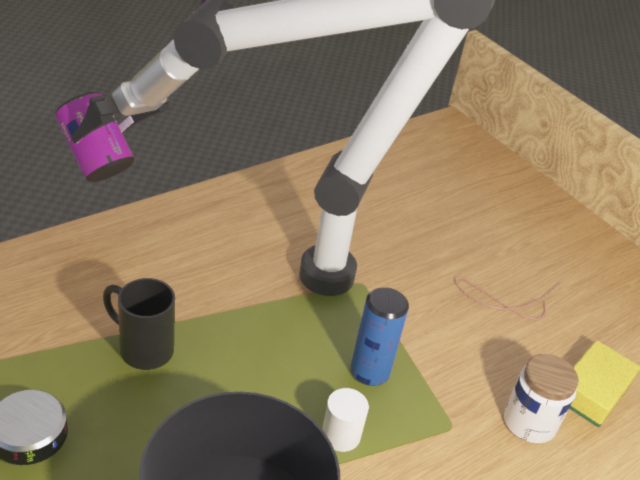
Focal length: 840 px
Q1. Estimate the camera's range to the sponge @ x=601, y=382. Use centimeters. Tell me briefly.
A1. Close to 109.7 centimeters.

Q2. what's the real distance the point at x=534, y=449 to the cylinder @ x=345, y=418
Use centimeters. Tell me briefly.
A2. Straight line: 25.6 centimeters.

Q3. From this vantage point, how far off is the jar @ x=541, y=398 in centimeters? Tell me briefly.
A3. It's about 100.6 centimeters away.

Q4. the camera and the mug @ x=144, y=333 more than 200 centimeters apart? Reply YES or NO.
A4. NO

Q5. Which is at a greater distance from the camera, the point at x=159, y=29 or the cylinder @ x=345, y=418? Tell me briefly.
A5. It's the point at x=159, y=29.

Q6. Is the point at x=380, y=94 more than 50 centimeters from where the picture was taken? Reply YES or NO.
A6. YES

